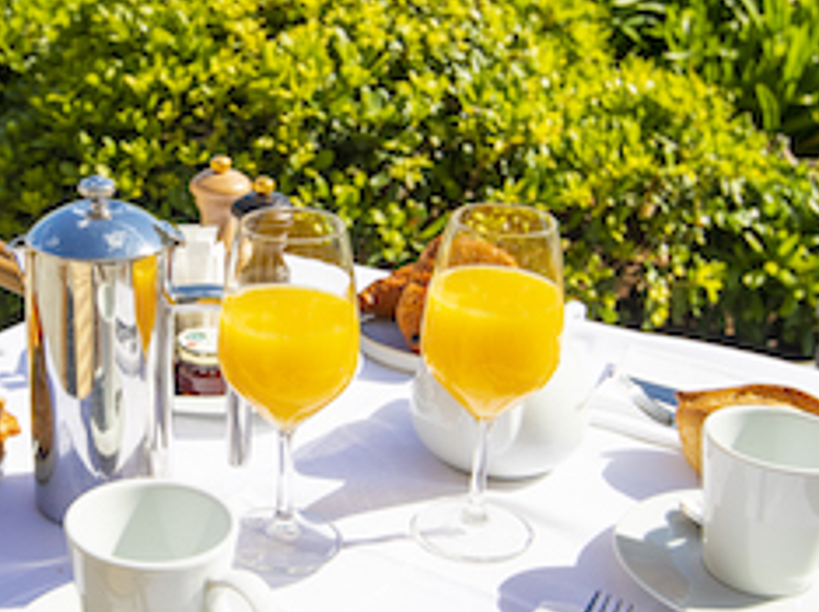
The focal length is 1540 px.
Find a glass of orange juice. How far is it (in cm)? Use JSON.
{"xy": [288, 358], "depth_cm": 77.7}
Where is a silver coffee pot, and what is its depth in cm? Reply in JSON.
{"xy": [96, 344], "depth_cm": 79.6}
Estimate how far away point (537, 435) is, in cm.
87.7
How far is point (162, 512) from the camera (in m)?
0.683
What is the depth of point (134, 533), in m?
0.680
